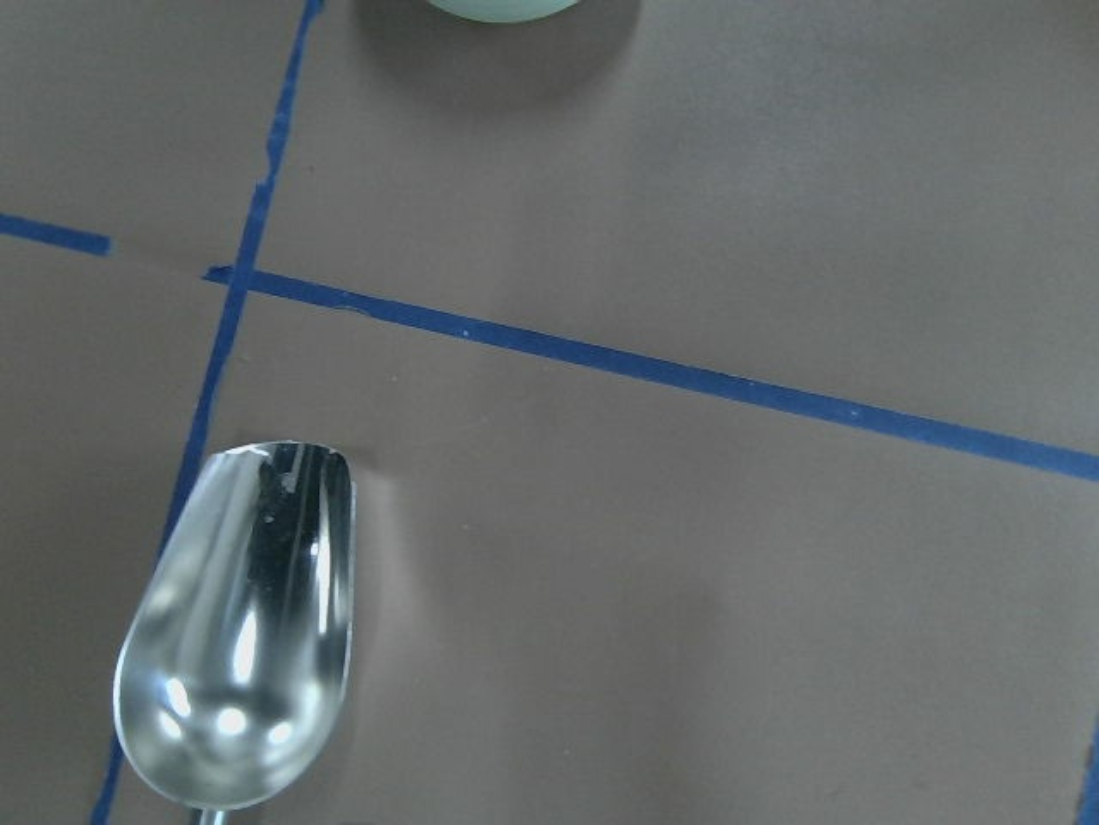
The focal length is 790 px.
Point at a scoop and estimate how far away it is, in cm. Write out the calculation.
Pixel: (230, 674)
Endpoints: (148, 588), (348, 670)
Size in the image = sqrt((348 - 148)**2 + (670 - 588)**2) = 216 px
True size ~ 9.2 cm
Depth = focal length * true size / size in the image = 790 * 9.2 / 216 = 33.6 cm
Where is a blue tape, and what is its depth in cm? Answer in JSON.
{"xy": [31, 231], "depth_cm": 39.8}
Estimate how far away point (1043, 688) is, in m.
0.313
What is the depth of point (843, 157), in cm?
34.0
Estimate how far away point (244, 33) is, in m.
0.387
